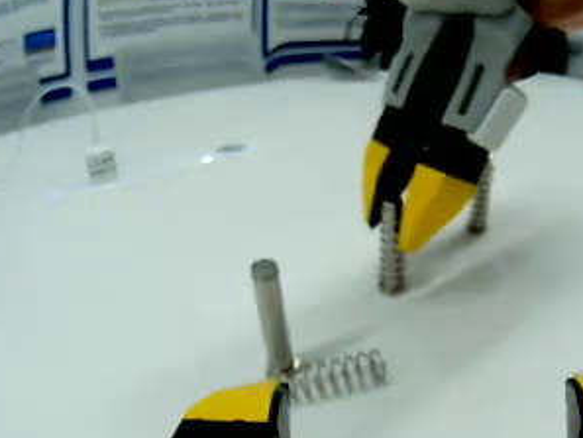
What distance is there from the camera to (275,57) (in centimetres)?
233.3

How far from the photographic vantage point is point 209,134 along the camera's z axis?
607 mm

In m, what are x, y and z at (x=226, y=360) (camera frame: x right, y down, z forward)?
(-0.036, 0.070, 0.200)

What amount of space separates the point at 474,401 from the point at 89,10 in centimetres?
218.7

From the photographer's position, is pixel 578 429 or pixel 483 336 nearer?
pixel 578 429

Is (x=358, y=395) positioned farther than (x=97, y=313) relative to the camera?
No

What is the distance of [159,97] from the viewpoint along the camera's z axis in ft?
3.388

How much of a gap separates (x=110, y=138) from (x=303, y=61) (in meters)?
1.998

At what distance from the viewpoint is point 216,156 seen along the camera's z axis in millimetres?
509

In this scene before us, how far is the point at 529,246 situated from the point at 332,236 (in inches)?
5.67

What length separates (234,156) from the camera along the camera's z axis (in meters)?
0.499

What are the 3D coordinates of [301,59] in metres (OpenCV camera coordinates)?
(0.024, -0.954, 2.412)

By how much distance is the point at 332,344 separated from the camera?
20.4 centimetres

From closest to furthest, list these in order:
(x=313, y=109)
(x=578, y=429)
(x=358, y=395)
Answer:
(x=578, y=429) → (x=358, y=395) → (x=313, y=109)

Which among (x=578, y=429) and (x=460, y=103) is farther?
(x=460, y=103)

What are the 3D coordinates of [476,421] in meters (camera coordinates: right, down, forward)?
(0.070, 0.087, 0.147)

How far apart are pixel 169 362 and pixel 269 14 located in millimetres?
2344

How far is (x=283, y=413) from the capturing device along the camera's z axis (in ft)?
0.339

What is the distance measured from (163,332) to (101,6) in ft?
6.749

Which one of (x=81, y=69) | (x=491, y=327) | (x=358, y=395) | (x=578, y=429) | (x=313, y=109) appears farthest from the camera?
(x=81, y=69)

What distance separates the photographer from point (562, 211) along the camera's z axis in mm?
307

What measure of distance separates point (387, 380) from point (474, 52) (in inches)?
6.33

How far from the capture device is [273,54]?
2313mm
